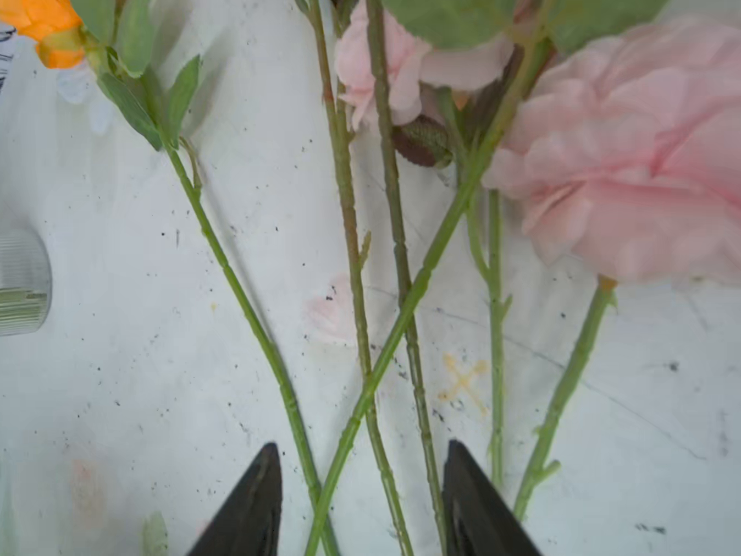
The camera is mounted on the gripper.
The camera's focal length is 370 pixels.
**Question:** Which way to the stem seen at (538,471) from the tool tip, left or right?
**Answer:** right

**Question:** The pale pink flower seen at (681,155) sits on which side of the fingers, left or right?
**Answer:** right

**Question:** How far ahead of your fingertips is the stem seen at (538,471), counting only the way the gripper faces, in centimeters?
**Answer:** 3.0

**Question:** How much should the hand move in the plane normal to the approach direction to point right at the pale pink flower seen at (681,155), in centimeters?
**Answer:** right by 6.6, up by 7.0

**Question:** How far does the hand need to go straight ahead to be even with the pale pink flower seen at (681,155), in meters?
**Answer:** 0.014

